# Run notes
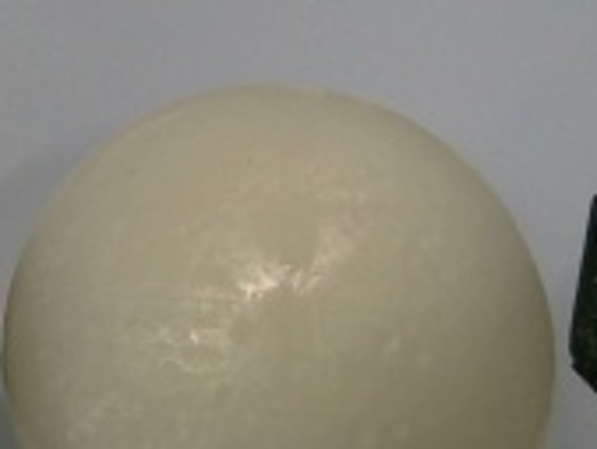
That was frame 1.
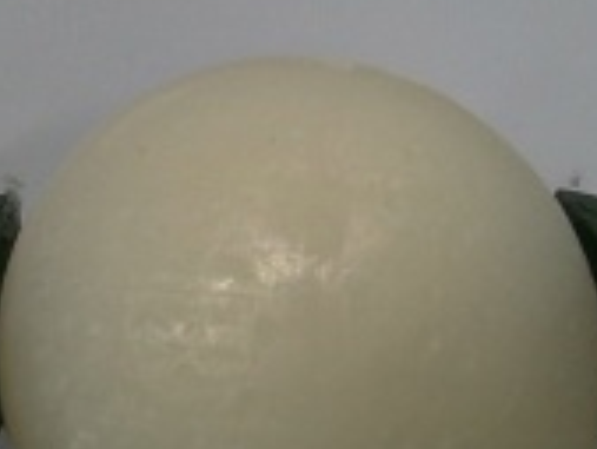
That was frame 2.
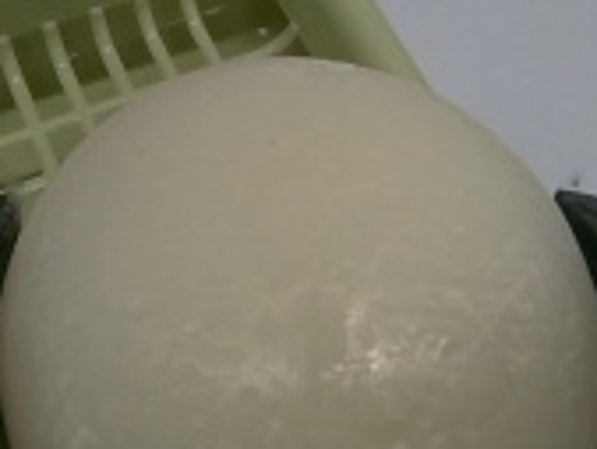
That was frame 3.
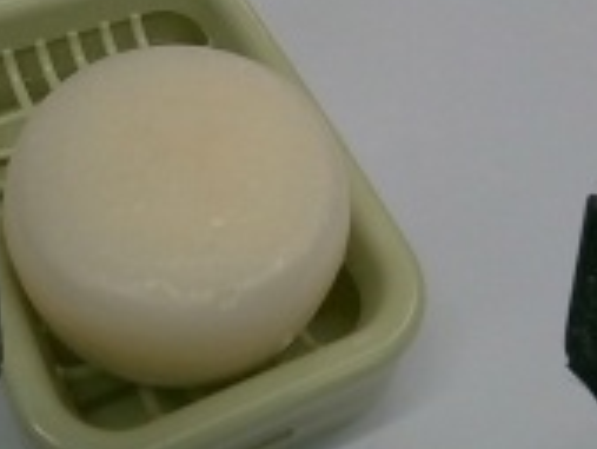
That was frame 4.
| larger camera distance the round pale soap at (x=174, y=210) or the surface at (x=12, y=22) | The surface at (x=12, y=22). |
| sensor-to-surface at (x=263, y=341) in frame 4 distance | 14 centimeters. |
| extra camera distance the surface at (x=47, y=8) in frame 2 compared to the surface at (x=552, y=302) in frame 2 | 5 centimeters. |
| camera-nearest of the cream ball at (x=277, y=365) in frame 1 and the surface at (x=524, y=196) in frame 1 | The cream ball at (x=277, y=365) in frame 1. |
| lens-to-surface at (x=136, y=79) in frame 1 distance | 14 centimeters. |
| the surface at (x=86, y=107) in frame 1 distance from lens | 13 centimeters. |
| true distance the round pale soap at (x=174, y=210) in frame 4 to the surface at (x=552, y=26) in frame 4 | 16 centimeters. |
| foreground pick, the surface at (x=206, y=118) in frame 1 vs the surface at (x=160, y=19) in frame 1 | The surface at (x=206, y=118) in frame 1. |
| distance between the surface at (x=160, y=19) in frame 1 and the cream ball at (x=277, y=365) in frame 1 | 8 centimeters. |
